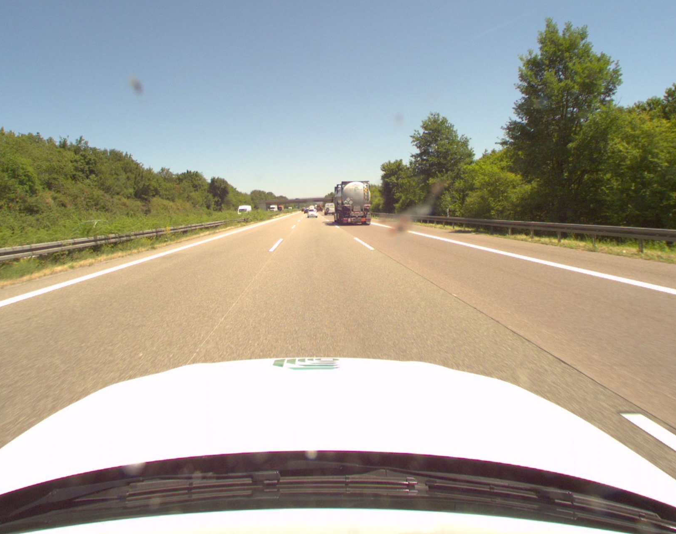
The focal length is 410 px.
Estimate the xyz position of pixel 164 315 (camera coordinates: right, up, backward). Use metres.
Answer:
(-2.52, -0.68, -5.81)

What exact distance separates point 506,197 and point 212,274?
2554 cm

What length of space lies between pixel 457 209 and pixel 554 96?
16141 millimetres

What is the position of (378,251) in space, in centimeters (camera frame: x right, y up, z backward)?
(133, 59, -1439)

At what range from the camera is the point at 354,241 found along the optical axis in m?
18.9

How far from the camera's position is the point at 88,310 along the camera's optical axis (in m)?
6.21

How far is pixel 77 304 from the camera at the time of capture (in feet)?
21.6

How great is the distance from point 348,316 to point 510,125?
868 inches

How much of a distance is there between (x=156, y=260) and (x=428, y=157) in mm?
35553

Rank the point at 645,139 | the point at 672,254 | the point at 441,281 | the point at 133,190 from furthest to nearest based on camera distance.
the point at 133,190 > the point at 645,139 > the point at 672,254 > the point at 441,281

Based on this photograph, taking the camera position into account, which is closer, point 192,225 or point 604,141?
point 604,141

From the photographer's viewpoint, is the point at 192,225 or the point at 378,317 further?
the point at 192,225

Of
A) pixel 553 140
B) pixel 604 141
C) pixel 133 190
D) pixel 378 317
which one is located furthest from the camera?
pixel 133 190

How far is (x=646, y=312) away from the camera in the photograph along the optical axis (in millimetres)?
6132

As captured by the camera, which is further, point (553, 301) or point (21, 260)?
point (21, 260)

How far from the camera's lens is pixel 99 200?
55.3 m

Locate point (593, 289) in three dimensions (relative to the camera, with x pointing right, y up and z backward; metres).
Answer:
(4.44, -0.33, -7.74)

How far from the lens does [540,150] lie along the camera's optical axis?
21727mm

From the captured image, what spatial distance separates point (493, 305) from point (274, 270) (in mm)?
5326

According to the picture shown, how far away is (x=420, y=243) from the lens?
55.6ft

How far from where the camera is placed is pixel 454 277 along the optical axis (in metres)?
9.04

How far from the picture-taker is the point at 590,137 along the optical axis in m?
19.6

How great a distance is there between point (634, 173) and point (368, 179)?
2029 centimetres
